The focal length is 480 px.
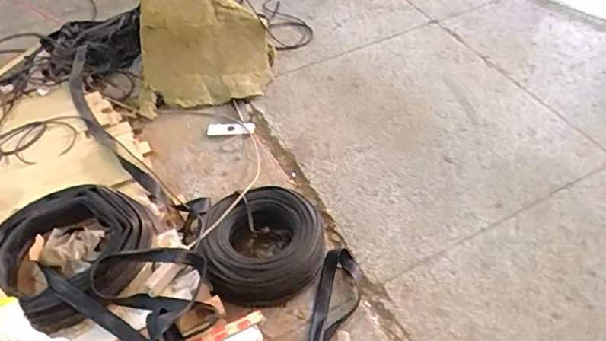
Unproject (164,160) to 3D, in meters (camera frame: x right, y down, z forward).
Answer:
(-0.558, -0.038, 1.909)

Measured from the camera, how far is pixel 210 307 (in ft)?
4.531

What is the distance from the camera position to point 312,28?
95.09 inches

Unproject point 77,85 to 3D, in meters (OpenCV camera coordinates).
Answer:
(-0.985, -0.370, 2.073)

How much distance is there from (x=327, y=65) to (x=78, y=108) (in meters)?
1.103

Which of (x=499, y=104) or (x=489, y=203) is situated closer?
(x=489, y=203)

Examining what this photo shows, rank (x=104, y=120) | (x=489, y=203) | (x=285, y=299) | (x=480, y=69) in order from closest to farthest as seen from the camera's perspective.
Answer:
(x=285, y=299)
(x=489, y=203)
(x=104, y=120)
(x=480, y=69)

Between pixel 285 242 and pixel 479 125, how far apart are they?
939 mm

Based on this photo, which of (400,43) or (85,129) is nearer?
(85,129)

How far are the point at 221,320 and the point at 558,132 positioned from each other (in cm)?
147.8

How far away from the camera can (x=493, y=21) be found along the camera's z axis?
225.7 centimetres

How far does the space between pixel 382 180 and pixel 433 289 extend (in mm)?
467

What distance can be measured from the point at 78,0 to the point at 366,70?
1.602 m

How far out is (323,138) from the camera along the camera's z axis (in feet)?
6.431

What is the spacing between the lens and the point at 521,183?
1.736 meters

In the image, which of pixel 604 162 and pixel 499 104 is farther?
pixel 499 104

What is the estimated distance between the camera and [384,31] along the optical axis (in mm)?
2351

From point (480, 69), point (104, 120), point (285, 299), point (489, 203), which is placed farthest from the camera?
point (480, 69)

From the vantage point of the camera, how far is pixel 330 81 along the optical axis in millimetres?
2160

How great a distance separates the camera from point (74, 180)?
1674mm

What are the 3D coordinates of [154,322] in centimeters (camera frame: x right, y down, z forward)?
(-41.5, 42.3, 132.4)

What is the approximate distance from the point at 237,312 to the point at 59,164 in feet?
2.933

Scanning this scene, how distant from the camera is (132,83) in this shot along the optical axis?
213.4 centimetres
